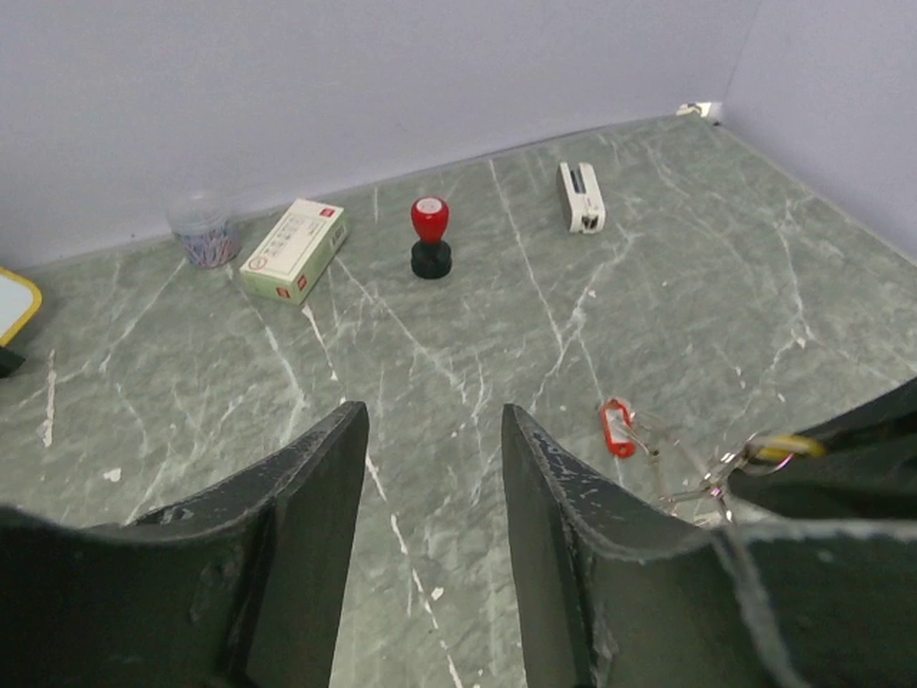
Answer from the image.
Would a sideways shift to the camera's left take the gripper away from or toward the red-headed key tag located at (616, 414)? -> Away from.
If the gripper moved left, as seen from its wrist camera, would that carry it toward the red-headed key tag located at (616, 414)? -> No.
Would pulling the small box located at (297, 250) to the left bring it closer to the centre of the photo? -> No.
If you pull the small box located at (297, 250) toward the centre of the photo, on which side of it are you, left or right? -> Right.
